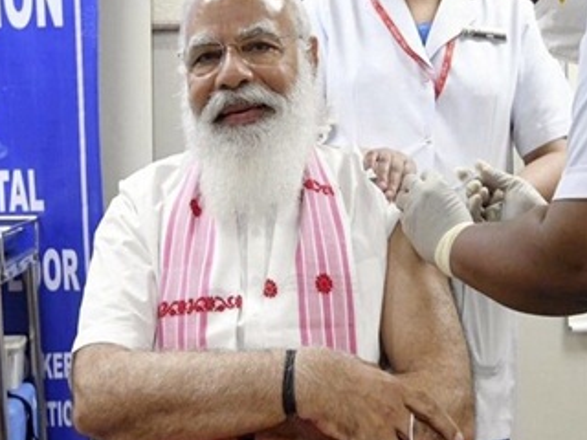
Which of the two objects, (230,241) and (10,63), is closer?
(230,241)

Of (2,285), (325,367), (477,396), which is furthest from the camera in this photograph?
(2,285)

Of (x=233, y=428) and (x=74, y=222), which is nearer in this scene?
(x=233, y=428)

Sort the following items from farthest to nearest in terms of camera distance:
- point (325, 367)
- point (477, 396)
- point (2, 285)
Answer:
point (2, 285) → point (477, 396) → point (325, 367)

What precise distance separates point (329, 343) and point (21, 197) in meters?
1.33

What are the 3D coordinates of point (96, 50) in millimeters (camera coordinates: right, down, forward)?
(-564, -492, 2514)

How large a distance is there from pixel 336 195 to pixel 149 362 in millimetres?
484

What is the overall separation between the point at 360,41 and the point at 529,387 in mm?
1427

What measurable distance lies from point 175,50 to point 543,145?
1306 millimetres

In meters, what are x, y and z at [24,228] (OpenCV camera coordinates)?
(-0.76, 0.02, 2.53)

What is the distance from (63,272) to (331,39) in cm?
114

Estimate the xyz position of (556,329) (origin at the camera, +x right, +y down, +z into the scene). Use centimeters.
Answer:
(86, 36, 269)

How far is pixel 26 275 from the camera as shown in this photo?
2.55m

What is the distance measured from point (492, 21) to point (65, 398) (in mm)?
1670

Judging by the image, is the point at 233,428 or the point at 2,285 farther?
the point at 2,285

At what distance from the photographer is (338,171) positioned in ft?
5.71

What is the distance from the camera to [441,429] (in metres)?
1.44

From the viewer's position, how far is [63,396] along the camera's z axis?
2.64m

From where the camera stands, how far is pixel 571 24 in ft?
3.51

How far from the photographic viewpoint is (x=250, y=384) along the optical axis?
4.71 feet

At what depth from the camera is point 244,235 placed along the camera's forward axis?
1.68 metres

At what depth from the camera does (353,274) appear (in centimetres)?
160

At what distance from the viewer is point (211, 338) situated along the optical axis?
5.21ft
